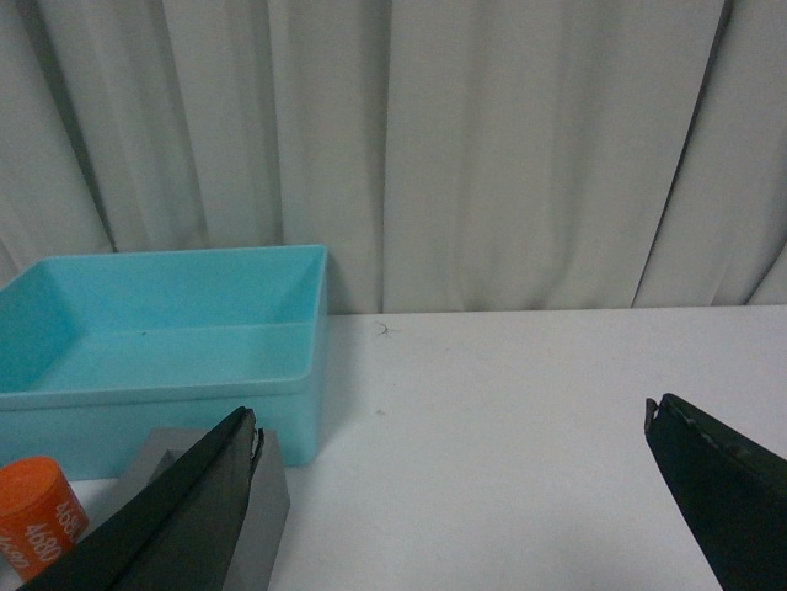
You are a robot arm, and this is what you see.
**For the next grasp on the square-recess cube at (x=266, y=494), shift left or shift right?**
Left

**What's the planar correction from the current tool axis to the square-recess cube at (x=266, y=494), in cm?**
9.4cm to the left, 20.6cm down

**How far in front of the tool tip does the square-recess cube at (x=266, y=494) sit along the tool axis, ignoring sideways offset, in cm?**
14.2cm

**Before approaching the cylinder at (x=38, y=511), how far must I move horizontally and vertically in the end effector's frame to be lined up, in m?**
0.226m to the left, 0.190m down

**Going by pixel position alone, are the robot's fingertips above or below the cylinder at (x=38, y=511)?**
Above

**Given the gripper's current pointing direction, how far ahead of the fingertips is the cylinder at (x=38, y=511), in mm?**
116mm

